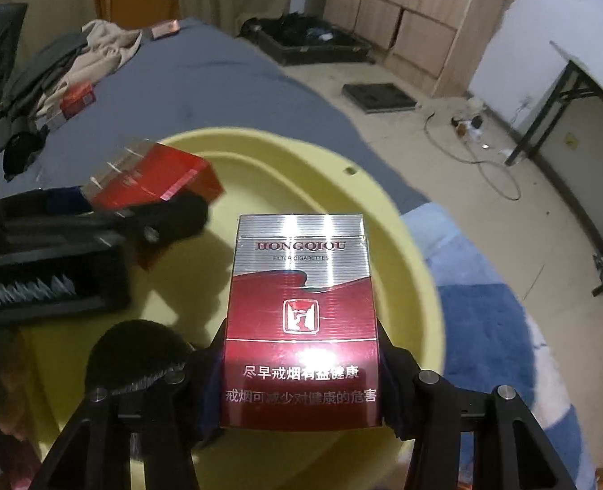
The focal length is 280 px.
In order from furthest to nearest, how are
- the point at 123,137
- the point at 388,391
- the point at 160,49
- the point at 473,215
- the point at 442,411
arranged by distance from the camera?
the point at 473,215
the point at 160,49
the point at 123,137
the point at 388,391
the point at 442,411

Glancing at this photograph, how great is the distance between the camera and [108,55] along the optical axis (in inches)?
12.23

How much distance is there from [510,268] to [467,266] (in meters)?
0.839

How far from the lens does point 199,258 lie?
7.21 inches

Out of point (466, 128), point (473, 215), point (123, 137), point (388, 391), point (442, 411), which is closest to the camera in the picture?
point (442, 411)

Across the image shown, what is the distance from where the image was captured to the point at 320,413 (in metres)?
0.085

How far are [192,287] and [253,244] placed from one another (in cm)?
8.1

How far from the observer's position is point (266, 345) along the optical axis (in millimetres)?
97

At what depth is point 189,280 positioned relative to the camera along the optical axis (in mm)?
176

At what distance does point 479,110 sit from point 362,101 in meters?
0.824

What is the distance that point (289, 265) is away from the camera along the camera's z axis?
0.373ft

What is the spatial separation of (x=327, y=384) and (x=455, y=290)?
0.134 meters

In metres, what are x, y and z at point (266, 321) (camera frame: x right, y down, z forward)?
(-0.013, 0.029, 0.102)

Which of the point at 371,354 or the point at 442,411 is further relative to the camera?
the point at 371,354

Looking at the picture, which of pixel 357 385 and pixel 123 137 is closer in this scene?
pixel 357 385

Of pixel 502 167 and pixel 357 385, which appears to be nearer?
pixel 357 385

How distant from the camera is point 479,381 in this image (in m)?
0.146

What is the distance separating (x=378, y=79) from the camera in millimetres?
1296

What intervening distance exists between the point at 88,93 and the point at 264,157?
336mm

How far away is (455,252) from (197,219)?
18.3cm

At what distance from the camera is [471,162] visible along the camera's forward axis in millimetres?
1026

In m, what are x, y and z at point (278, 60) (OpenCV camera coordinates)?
(-0.117, -0.982, 1.241)

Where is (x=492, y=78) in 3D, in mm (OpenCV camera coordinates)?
(1170, -1029, 1171)
